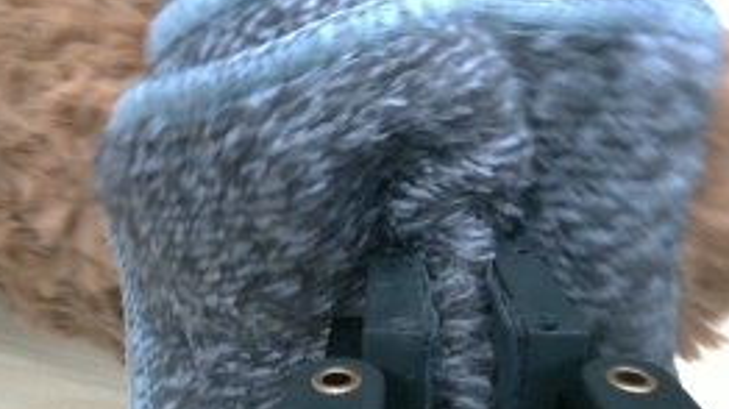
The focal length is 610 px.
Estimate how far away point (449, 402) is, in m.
0.086
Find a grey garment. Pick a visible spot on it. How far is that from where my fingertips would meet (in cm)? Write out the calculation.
Where the fingertips would meet: at (442, 279), depth ≈ 11.2 cm
Grey garment: at (427, 87), depth ≈ 10.0 cm
Forward = object depth − fingertip depth = 10.0 − 11.2 = -1.2 cm
Right of the fingertips ≈ -0.3 cm
Down from the fingertips ≈ -3.2 cm
Total distance = √(forward² + right² + down²) = √((-1.2)² + (-0.3)² + (-3.2)²) = 3.4 cm
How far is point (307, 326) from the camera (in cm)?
9.4
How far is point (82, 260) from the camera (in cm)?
15.8
